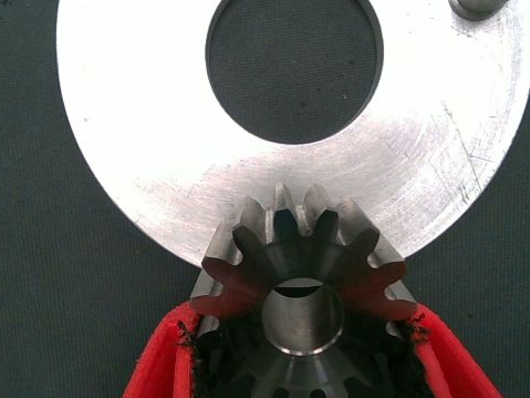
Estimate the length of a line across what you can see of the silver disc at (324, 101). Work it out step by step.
Actual span: about 13.6 cm
Edges: (64, 101), (526, 101)
Apparent span = 526 - 64 = 462 px
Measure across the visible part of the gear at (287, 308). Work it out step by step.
Actual span: about 4.0 cm
Edges: (222, 365), (379, 231)
Apparent span = sqrt((379 - 222)^2 + (365 - 231)^2) = 206 px
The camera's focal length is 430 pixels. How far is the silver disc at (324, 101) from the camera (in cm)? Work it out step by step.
Depth = focal length * actual span / apparent span = 430 * 13.6 / 462 = 12.7 cm
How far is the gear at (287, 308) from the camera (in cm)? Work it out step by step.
Depth = focal length * actual span / apparent span = 430 * 4.0 / 206 = 8.3 cm
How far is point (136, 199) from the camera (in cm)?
13.0
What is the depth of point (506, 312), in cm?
14.1
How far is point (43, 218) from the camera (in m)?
0.137
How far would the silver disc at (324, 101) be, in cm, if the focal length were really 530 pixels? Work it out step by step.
Depth = focal length * actual span / apparent span = 530 * 13.6 / 462 = 15.6 cm
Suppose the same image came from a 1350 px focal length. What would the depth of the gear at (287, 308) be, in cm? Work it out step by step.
Depth = focal length * actual span / apparent span = 1350 * 4.0 / 206 = 26.2 cm
